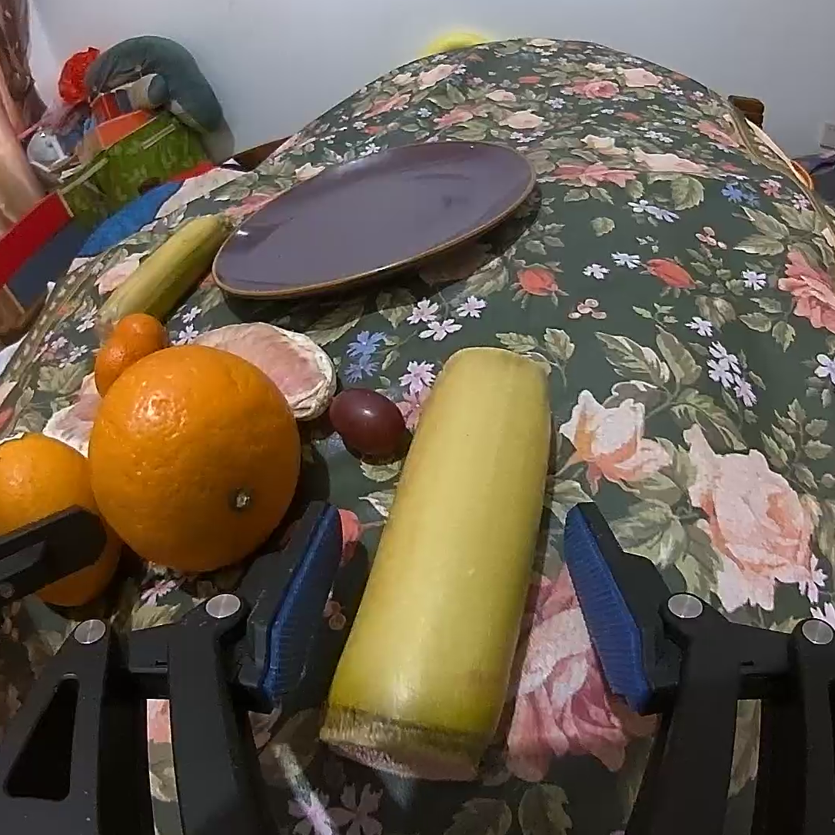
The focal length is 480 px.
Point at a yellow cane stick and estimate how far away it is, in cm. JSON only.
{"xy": [457, 550], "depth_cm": 9.4}
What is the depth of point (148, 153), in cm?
119.6
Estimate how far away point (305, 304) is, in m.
0.23
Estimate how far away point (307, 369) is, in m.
0.16
